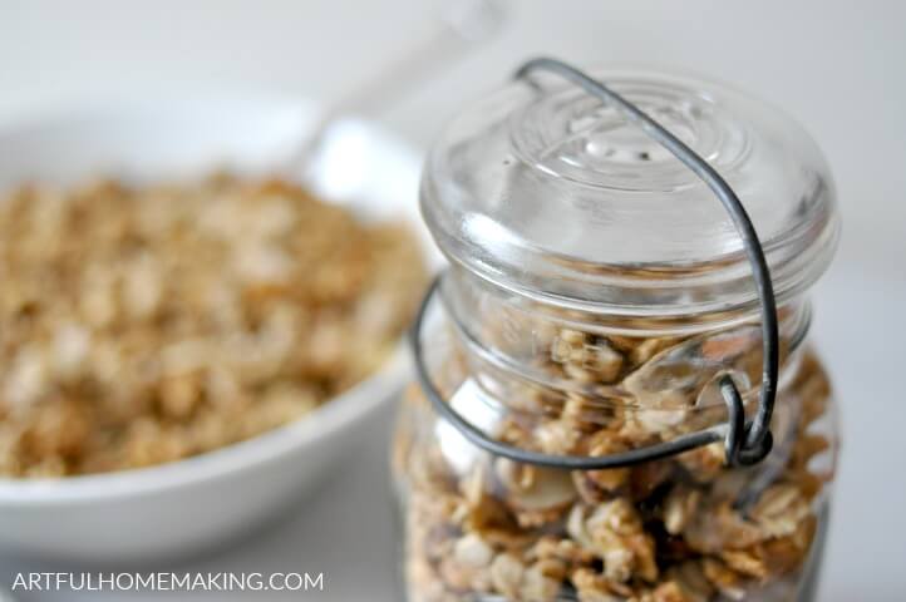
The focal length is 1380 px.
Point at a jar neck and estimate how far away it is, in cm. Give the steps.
Location: (607, 350)
Edge pixels: (454, 337), (796, 360)
Size in the image = sqrt((796 - 454)**2 + (360 - 337)**2) = 343 px
Physical size ~ 6.5 cm
Distance from the camera = focal length * physical size / size in the image = 1380 * 6.5 / 343 = 26.2 cm
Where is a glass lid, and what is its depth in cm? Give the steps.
Location: (629, 197)
Edge pixels: (422, 186), (832, 208)
Size in the image = sqrt((832 - 422)**2 + (208 - 186)**2) = 411 px
Physical size ~ 7.7 cm
Distance from the camera = focal length * physical size / size in the image = 1380 * 7.7 / 411 = 25.9 cm
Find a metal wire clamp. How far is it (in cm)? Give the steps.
Location: (737, 423)
Edge pixels: (646, 114), (650, 460)
Size in the image = sqrt((650 - 646)**2 + (460 - 114)**2) = 346 px
Physical size ~ 6.2 cm
Distance from the camera = focal length * physical size / size in the image = 1380 * 6.2 / 346 = 24.7 cm
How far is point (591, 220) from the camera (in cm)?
25.0
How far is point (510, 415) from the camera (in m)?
0.280
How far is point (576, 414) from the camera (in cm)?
26.9
